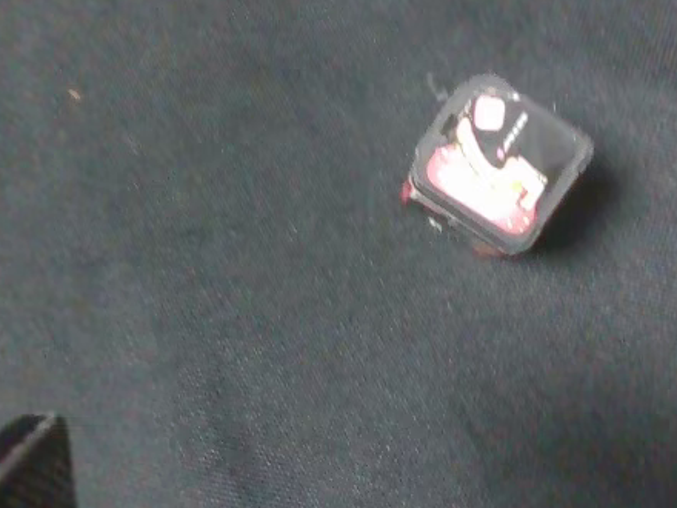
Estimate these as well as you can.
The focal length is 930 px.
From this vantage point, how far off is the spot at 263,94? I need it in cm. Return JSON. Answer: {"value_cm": 34.9}
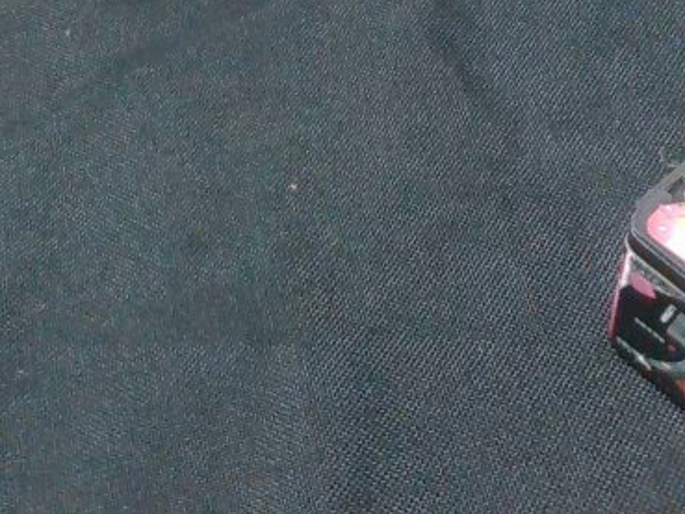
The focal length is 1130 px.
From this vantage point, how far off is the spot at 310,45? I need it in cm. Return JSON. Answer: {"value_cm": 45.0}
